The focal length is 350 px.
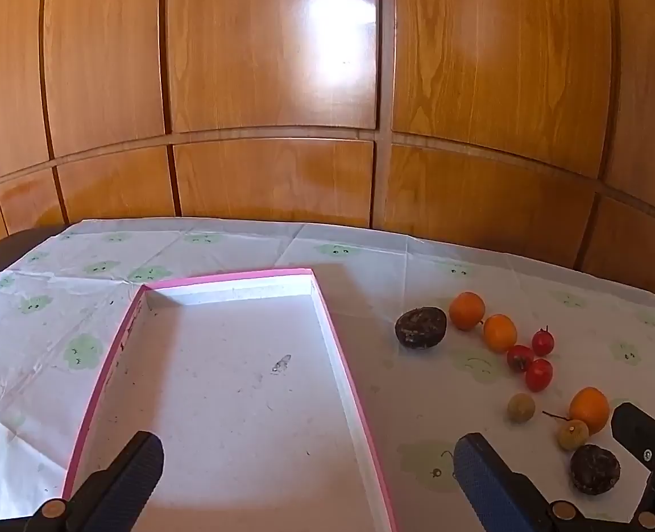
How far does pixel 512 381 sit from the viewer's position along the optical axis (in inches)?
11.01

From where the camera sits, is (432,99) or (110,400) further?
(432,99)

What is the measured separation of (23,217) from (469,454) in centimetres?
116.8

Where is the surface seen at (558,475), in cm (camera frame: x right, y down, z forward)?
(18.1, 14.6, 18.6)

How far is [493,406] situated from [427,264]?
0.250 m

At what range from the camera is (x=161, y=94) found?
545 mm

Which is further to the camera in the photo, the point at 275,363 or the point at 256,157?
the point at 256,157

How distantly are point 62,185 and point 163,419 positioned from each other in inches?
30.50

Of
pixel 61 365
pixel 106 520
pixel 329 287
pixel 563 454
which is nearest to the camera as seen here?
pixel 106 520

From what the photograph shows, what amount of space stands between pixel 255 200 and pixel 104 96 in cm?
41.0

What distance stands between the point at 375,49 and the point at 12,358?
0.634m

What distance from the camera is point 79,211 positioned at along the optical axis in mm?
700

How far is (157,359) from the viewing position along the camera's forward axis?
0.277m

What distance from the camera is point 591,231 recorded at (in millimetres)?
494

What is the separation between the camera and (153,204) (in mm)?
653

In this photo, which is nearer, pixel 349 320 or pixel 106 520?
pixel 106 520

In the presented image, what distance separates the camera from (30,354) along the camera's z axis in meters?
0.274

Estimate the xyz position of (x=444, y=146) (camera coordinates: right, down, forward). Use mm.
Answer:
(183, -194, 511)

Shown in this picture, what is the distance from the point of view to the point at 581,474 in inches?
6.67

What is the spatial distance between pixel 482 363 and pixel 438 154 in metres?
0.344

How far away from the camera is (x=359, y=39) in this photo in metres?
0.456

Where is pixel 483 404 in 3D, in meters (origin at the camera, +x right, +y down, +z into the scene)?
(0.133, 0.110, 0.255)

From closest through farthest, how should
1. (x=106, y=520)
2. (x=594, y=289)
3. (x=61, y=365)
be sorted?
(x=106, y=520) < (x=61, y=365) < (x=594, y=289)
